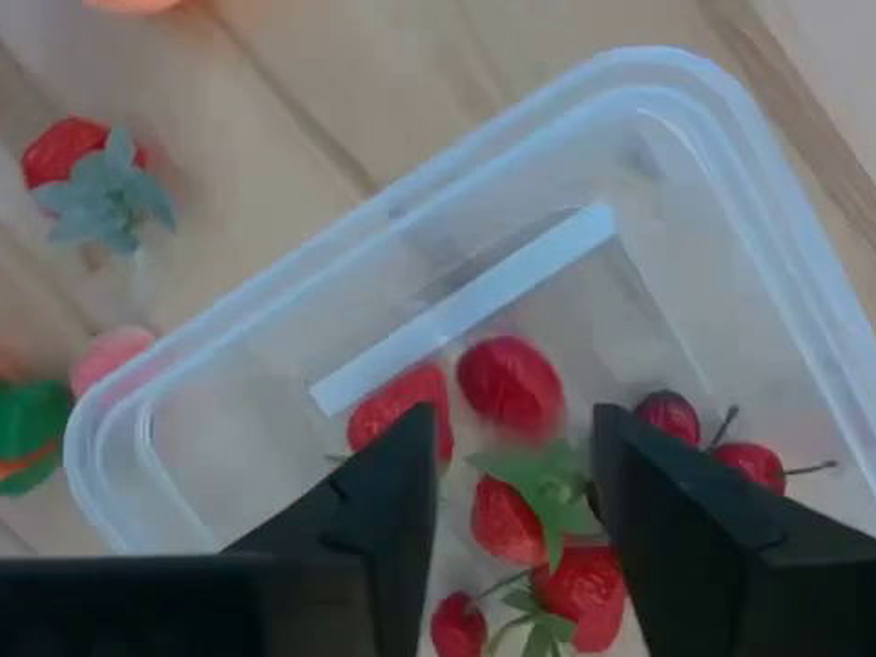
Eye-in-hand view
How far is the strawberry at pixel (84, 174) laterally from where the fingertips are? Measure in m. Left by 0.129 m.
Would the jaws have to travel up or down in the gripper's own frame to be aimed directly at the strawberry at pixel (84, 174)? Up.
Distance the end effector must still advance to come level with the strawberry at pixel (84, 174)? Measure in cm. 8.8 cm.
